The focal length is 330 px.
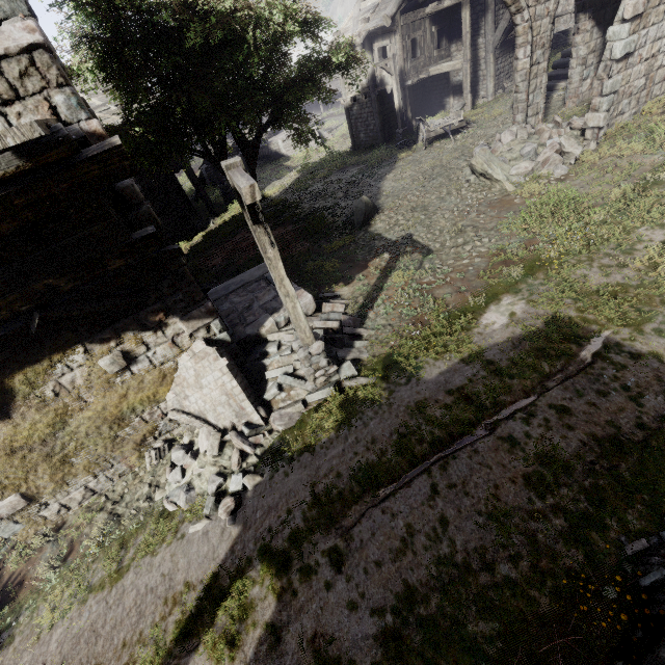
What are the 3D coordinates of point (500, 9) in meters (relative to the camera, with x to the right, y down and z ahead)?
(9.55, -18.36, 18.92)

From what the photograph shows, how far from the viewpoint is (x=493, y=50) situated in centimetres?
1942

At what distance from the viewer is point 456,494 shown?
195 inches

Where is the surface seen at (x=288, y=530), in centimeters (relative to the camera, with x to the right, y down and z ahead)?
(-72, 323, 543)

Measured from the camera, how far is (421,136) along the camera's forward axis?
1822 cm

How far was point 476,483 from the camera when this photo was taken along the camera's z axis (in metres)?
4.95

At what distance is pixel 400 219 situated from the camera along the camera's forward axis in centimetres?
1207

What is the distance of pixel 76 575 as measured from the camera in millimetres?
6137

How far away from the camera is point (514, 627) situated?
12.5ft

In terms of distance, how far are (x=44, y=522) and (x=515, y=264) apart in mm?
12104

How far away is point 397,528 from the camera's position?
491 cm

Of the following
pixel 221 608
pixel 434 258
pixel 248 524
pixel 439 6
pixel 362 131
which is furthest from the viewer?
pixel 362 131

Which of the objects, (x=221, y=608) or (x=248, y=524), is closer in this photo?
(x=221, y=608)

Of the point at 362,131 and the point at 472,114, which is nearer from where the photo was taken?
the point at 472,114

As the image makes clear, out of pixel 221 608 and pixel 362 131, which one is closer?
pixel 221 608

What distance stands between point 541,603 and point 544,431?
2221 millimetres

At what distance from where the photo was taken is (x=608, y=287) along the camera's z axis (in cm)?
662

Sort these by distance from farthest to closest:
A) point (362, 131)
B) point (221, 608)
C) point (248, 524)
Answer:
point (362, 131), point (248, 524), point (221, 608)

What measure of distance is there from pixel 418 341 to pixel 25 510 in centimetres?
901

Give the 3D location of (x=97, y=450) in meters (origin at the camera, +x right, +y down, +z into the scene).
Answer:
(-5.04, 2.53, 7.12)

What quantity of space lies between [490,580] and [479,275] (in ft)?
21.1

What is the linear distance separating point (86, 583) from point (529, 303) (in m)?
10.1

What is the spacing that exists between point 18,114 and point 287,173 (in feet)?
81.8
